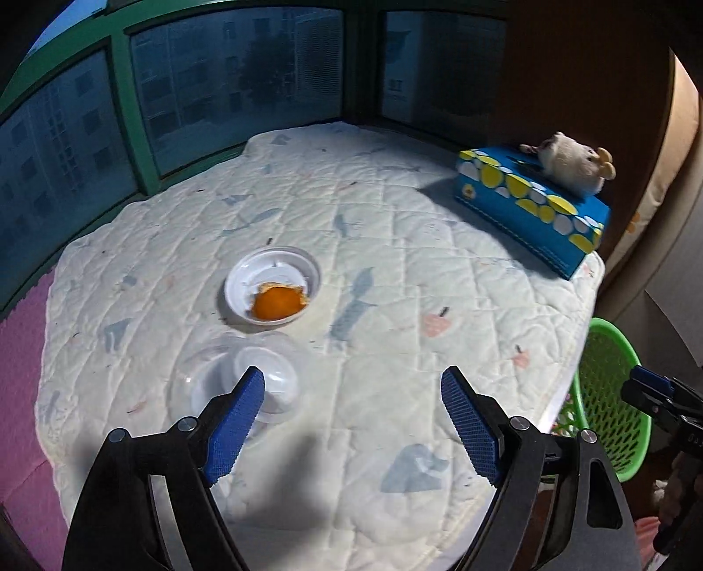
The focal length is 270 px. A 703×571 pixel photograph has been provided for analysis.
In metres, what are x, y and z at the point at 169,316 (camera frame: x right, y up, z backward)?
(-0.196, -0.019, -0.245)

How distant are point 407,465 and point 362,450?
0.113 ft

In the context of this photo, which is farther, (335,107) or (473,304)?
(335,107)

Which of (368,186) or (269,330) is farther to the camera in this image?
(368,186)

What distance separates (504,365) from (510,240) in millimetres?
201

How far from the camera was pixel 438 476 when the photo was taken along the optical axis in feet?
0.509

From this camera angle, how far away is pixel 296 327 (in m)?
0.240

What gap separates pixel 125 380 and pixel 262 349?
6.43 inches

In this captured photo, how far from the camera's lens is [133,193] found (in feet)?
1.424

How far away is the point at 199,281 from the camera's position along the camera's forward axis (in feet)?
0.914

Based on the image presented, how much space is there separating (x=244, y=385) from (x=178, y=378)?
16.1 centimetres

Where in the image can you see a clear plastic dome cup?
[278, 379]

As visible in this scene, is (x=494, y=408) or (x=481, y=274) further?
(x=481, y=274)

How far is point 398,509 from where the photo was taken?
0.463ft

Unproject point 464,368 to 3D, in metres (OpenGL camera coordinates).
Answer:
(0.097, -0.059, -0.212)

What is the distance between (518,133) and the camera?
0.339 m

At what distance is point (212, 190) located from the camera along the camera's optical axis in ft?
1.382

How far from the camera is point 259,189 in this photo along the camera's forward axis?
413mm
